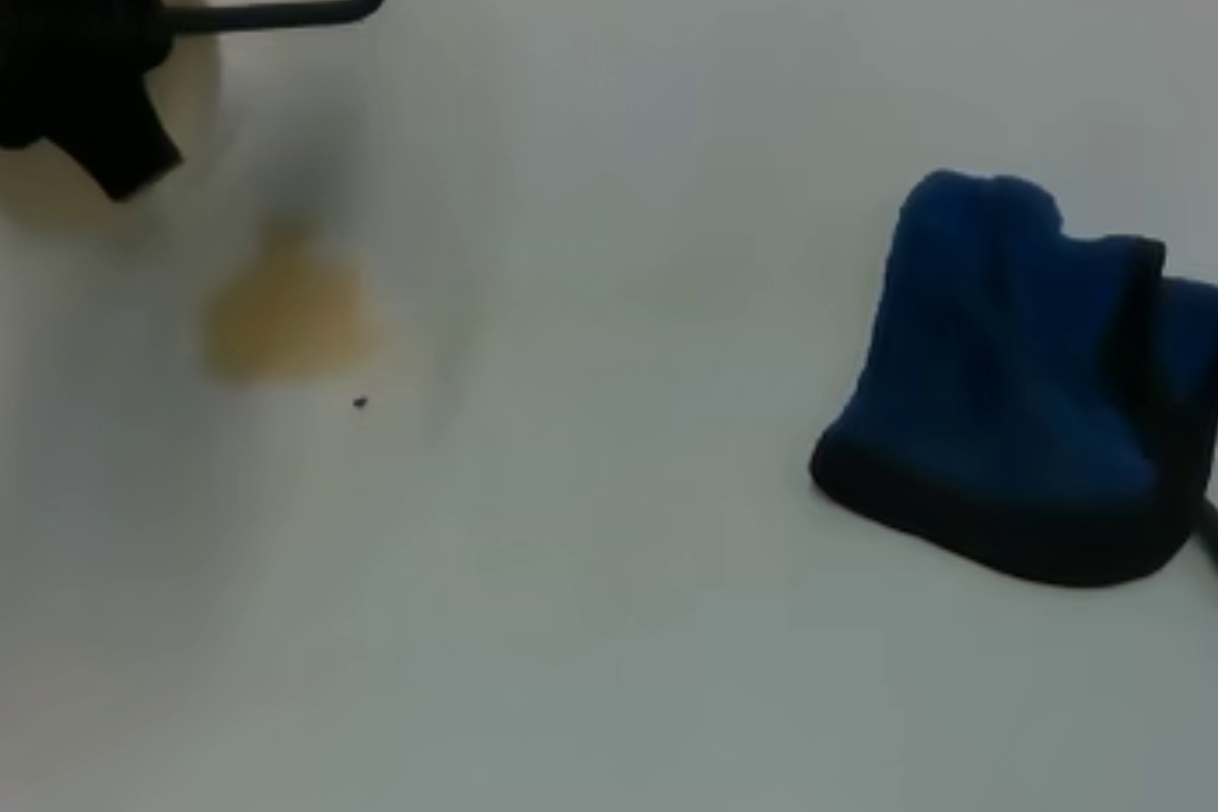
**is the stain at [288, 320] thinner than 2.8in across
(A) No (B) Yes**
B

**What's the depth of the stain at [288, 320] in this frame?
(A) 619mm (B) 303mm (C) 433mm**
A

